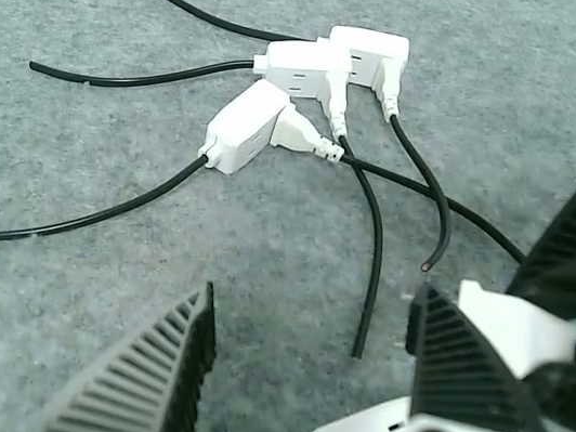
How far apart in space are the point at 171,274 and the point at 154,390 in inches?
5.04

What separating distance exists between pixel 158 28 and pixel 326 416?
256mm

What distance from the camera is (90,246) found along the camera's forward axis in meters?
0.212

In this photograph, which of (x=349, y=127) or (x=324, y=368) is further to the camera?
(x=349, y=127)

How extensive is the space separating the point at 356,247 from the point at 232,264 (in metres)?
0.063

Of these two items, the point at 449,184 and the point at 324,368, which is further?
the point at 449,184

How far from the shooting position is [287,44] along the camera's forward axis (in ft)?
0.926

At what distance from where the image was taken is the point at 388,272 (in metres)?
0.238

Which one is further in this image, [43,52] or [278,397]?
[43,52]

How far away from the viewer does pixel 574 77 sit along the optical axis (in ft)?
1.231

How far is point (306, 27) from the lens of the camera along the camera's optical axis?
0.349 metres

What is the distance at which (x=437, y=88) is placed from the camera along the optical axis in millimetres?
335

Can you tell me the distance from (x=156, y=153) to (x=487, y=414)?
0.210 m

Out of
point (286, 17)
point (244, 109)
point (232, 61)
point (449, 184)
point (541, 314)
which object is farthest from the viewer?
point (286, 17)

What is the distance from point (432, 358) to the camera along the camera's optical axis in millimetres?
96

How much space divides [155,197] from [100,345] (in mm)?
73

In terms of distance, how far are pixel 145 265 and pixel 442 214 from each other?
0.481 feet

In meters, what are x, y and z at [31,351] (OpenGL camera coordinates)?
(-0.098, -0.052, -0.183)

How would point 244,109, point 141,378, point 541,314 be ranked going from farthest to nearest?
point 244,109, point 541,314, point 141,378

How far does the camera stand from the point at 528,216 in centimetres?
27.9

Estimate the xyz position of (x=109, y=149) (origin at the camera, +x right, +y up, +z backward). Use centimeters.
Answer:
(-9.2, 3.4, -24.9)

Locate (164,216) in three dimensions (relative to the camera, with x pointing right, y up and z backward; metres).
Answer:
(-0.059, 0.000, -0.228)

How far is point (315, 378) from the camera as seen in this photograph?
200 mm
